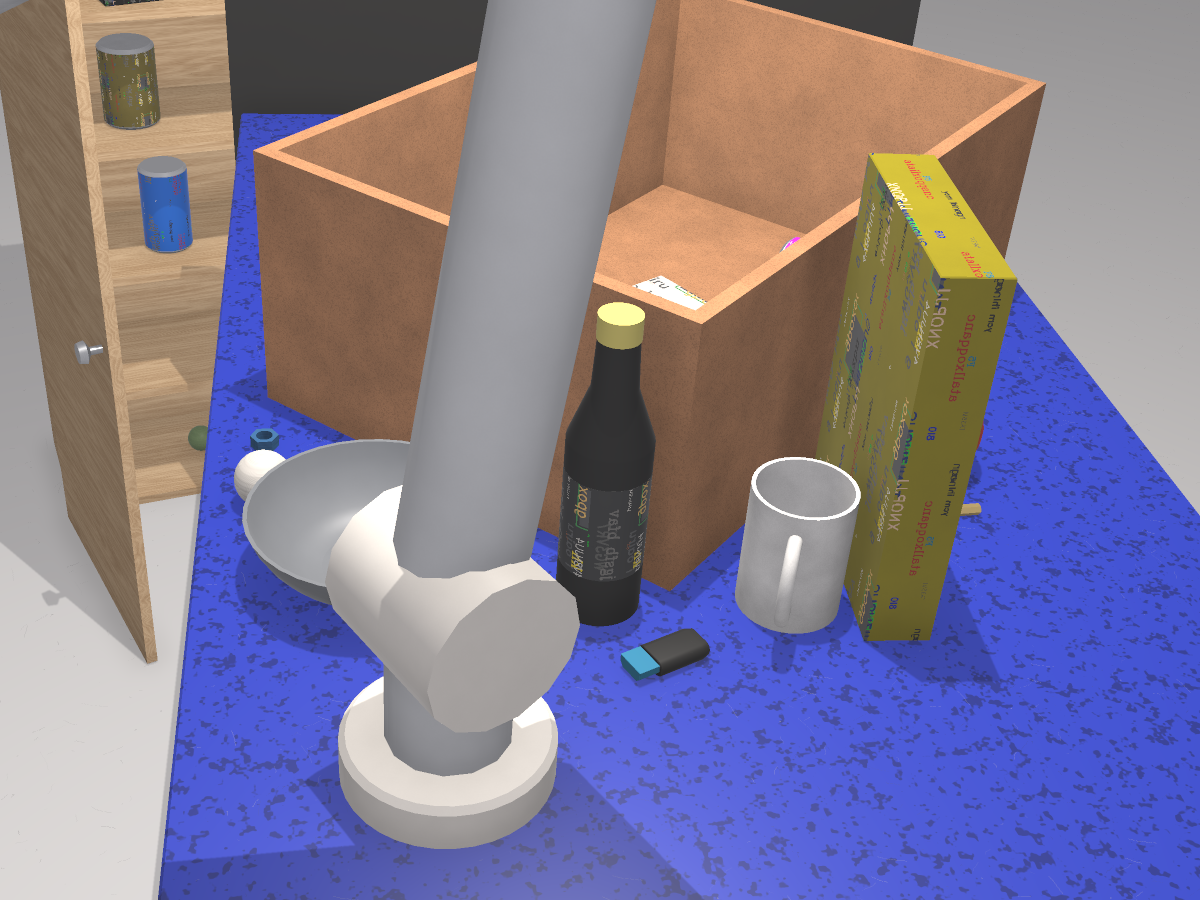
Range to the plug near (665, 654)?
1.04m
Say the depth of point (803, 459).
1.09m
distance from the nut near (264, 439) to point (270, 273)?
0.13m
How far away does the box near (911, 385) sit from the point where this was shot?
0.98m
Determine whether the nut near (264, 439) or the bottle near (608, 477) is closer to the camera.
The bottle
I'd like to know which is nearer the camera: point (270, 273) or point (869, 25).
Point (270, 273)
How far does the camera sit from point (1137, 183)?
3.61m
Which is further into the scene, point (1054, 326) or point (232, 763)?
Point (1054, 326)
